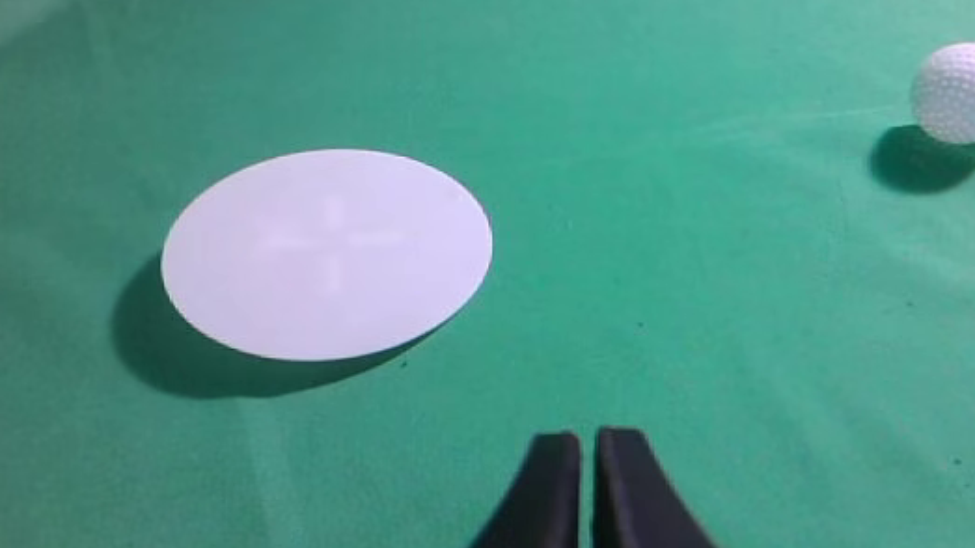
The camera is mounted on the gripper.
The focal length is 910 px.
If the camera pans left, will the ball drift toward the middle of the frame?
(A) yes
(B) no
B

Is a rightward sweep from the image centre the one that risks meeting the ball?
(A) no
(B) yes
B

